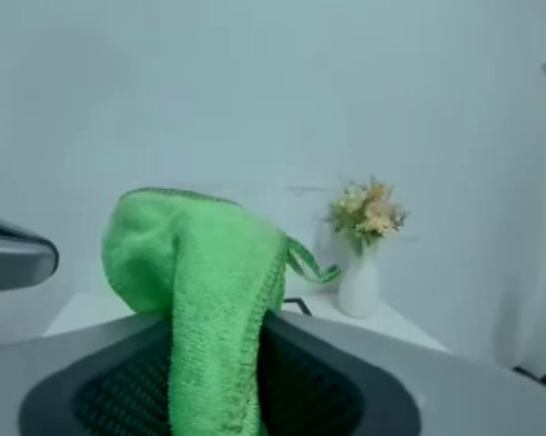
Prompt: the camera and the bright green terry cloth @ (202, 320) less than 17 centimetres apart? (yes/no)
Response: Yes.

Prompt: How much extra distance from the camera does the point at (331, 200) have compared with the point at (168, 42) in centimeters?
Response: 19.7 centimetres.

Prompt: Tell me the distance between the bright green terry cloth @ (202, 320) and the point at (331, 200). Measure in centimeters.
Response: 69.8 centimetres.

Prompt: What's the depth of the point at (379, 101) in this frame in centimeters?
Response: 75.5 centimetres.

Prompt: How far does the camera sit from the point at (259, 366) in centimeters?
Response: 10.0 centimetres.

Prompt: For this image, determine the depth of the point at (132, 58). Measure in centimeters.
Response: 54.8 centimetres.

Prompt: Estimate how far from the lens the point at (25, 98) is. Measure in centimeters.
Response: 48.7 centimetres.

